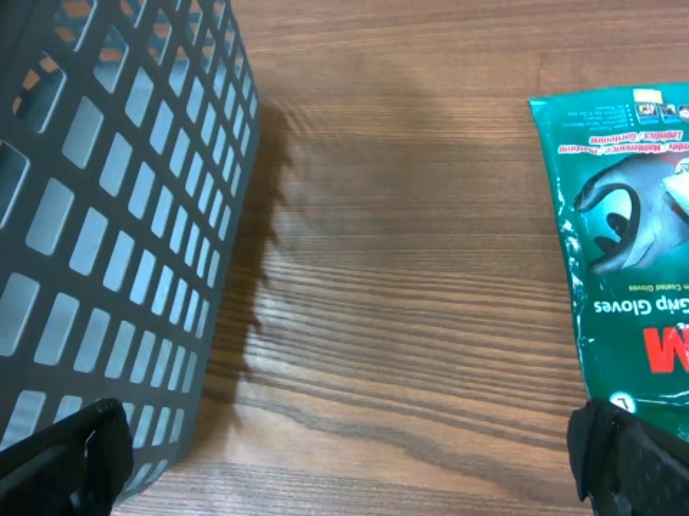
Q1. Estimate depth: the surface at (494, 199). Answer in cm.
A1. 37.4 centimeters.

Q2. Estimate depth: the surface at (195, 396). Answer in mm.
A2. 330 millimeters.

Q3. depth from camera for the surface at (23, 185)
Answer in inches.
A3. 6.2 inches.

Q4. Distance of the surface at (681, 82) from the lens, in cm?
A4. 38.5 centimeters.

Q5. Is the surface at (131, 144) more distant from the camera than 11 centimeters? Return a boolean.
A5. True

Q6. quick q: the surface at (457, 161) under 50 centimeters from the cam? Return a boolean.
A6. True

